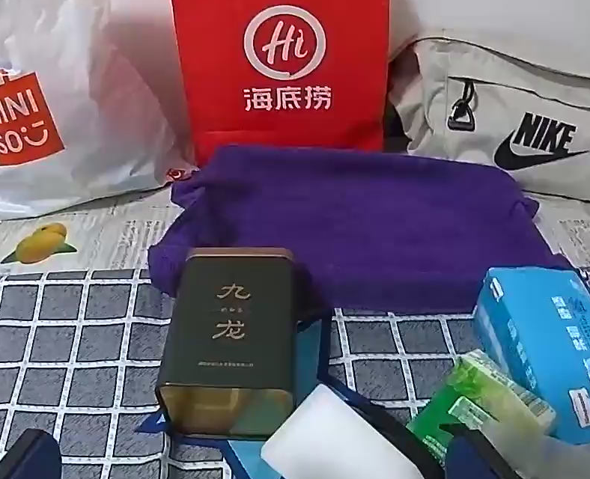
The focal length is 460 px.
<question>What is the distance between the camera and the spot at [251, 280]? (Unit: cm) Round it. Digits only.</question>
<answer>30</answer>
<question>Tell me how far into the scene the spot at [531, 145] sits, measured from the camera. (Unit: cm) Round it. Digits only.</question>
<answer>50</answer>
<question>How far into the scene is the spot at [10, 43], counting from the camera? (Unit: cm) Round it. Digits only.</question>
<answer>34</answer>
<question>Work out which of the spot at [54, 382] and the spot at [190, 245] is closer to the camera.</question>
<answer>spot at [54, 382]</answer>
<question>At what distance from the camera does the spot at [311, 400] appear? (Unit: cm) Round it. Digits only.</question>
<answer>22</answer>
